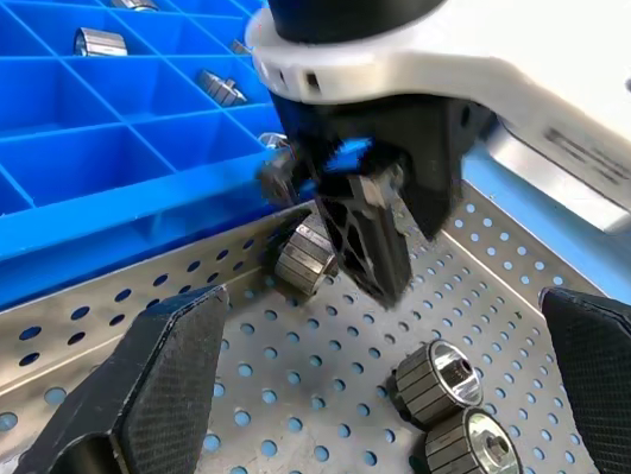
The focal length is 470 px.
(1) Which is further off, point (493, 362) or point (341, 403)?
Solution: Point (493, 362).
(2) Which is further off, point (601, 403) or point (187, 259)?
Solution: Point (187, 259).
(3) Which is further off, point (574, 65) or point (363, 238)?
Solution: Point (363, 238).
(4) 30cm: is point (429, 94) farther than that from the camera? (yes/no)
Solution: No.
